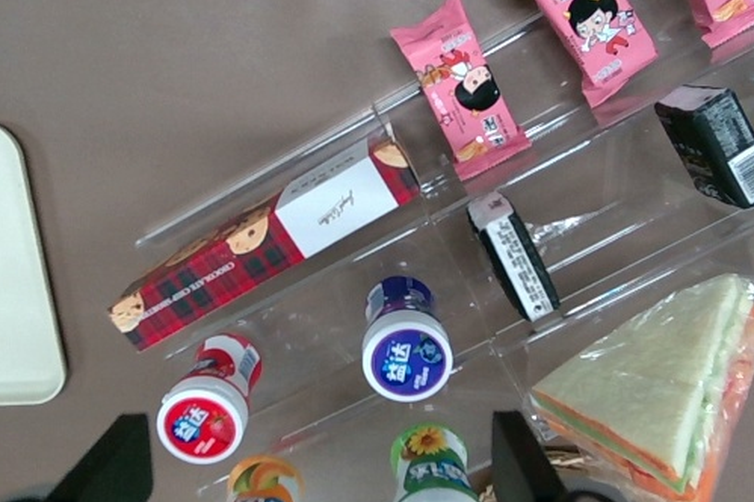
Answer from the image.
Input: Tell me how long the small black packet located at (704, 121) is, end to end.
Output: 3.2 in.
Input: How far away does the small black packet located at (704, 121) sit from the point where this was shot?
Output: 13.3 in.
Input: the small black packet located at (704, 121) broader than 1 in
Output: Yes.
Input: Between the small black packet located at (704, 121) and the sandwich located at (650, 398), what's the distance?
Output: 6.4 in.
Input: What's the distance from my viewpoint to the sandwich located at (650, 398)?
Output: 11.9 in.
